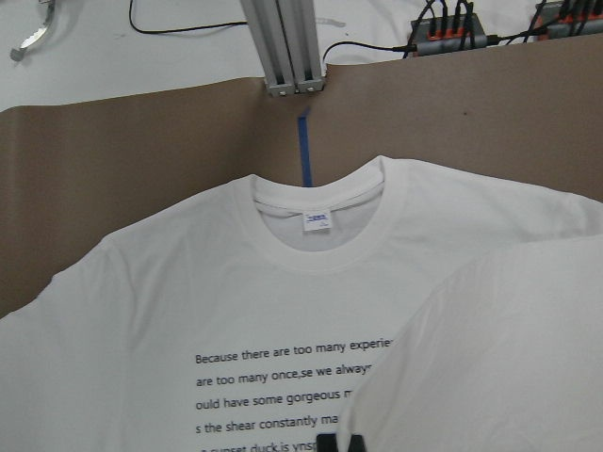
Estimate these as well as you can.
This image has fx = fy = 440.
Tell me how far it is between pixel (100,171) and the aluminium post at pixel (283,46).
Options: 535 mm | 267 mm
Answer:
267 mm
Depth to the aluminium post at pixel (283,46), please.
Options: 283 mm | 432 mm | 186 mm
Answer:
432 mm
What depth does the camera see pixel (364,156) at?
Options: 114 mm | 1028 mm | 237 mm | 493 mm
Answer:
493 mm
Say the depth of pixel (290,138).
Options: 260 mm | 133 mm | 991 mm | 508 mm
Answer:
508 mm
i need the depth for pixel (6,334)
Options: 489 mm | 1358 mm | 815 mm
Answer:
489 mm
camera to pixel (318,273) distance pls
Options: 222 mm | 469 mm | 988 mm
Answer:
469 mm
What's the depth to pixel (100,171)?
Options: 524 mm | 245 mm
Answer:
524 mm
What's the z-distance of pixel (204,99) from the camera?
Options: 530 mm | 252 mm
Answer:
530 mm
